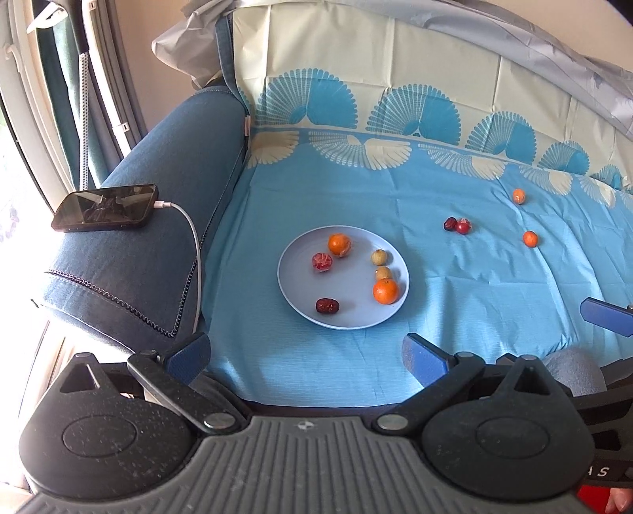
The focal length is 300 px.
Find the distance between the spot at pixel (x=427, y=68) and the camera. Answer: About 599 mm from the camera.
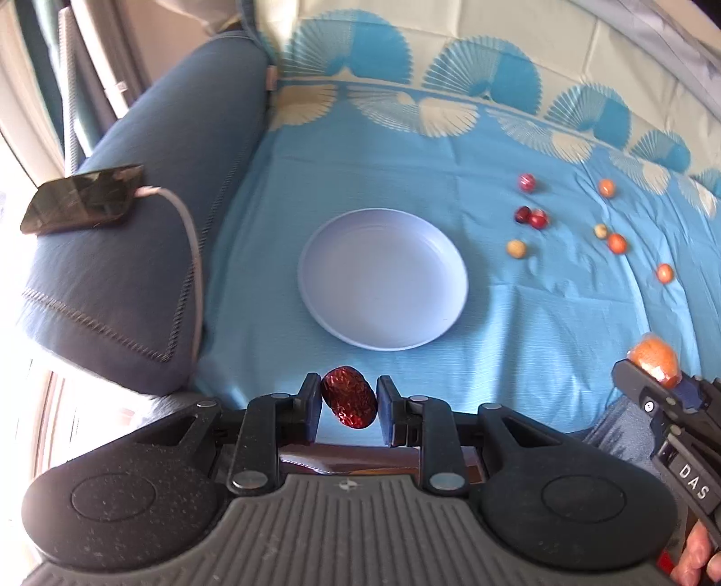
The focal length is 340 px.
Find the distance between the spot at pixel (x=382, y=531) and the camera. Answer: About 47 mm from the camera.
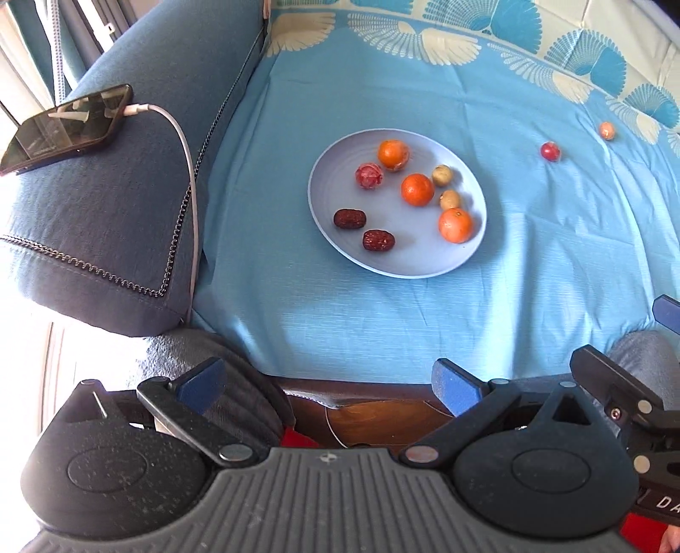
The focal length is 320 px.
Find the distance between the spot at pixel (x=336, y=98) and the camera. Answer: About 408 mm from the camera.
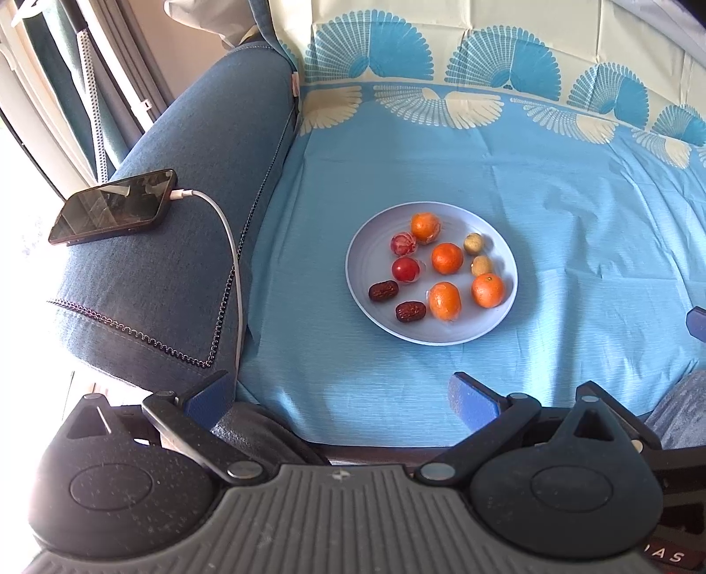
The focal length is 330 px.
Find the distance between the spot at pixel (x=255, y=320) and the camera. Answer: About 356 mm from the camera.
